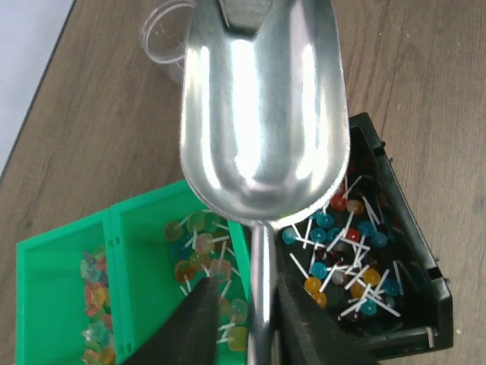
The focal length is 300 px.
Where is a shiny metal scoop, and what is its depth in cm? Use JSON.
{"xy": [266, 129], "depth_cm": 12.4}
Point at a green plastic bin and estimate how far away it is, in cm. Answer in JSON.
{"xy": [146, 294], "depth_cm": 27.3}
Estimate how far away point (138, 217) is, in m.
0.287
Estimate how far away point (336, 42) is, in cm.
13.2
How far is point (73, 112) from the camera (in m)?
0.447
